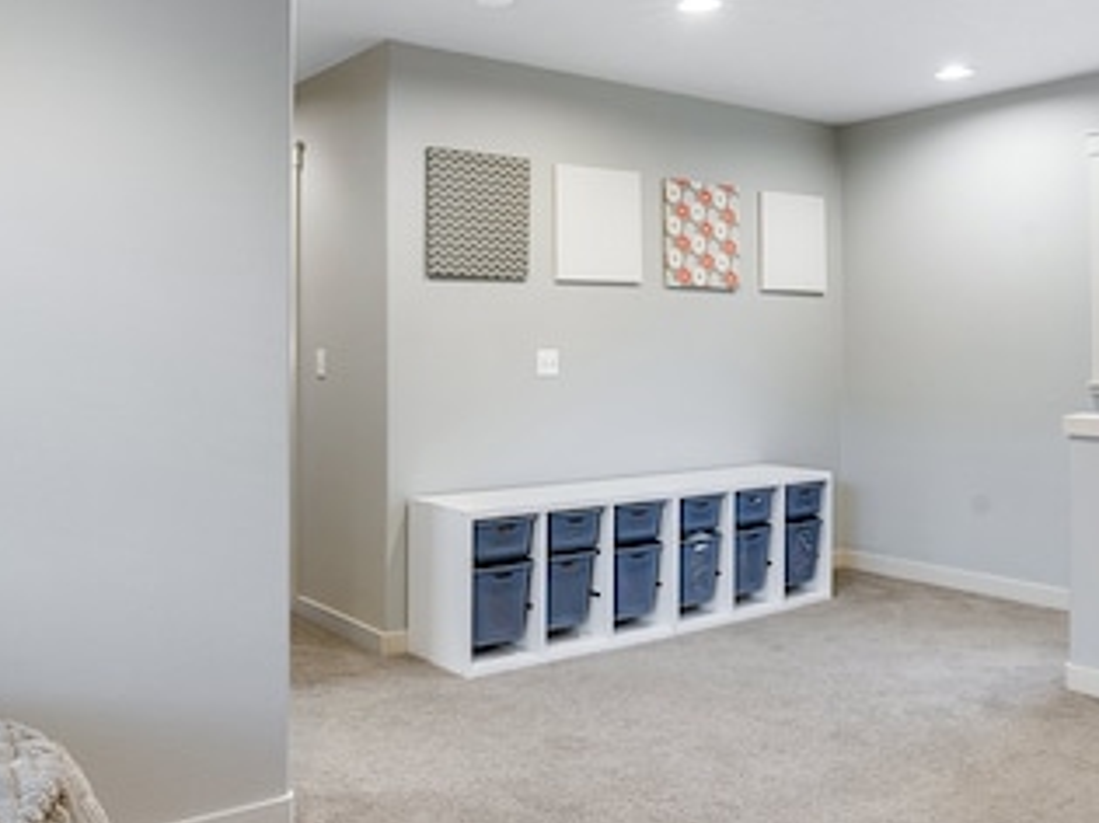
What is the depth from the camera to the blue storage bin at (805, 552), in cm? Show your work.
Opposite edges: (802, 518), (802, 591)
Physical size across the view ~ 36.2 cm
Apparent size = 591 - 518 = 73 px
Focal length ~ 1000 px
Distance = focal length * physical size / apparent size = 1000 * 36.2 / 73 = 495.9 cm
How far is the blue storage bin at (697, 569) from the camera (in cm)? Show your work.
Opposite edges: (700, 533), (698, 612)
Physical size across the view ~ 36.1 cm
Apparent size = sqrt((700 - 698)**2 + (612 - 533)**2) = 79 px
Distance = focal length * physical size / apparent size = 1000 * 36.1 / 79 = 457.0 cm
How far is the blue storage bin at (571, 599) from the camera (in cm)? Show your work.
Opposite edges: (571, 552), (571, 633)
Physical size across the view ~ 34.2 cm
Apparent size = 633 - 552 = 81 px
Distance = focal length * physical size / apparent size = 1000 * 34.2 / 81 = 422.2 cm
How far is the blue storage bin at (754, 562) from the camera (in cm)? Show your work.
Opposite edges: (753, 525), (751, 600)
Physical size across the view ~ 35.4 cm
Apparent size = sqrt((753 - 751)**2 + (600 - 525)**2) = 75 px
Distance = focal length * physical size / apparent size = 1000 * 35.4 / 75 = 472.0 cm
